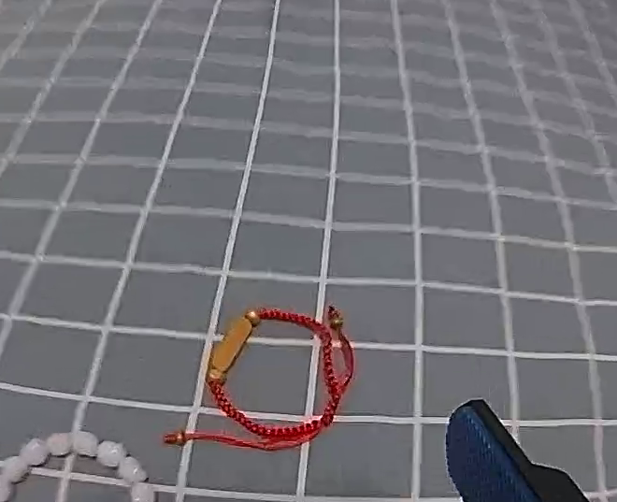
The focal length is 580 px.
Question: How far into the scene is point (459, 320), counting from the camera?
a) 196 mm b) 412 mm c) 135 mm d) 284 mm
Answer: d)

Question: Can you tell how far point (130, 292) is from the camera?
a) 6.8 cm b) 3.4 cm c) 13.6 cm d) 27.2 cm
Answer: d)

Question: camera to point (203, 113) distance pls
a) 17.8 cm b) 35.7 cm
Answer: b)

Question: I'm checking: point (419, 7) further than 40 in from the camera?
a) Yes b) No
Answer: b)

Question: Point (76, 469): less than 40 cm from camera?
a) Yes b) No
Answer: a)

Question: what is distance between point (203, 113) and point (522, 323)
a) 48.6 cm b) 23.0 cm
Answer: b)

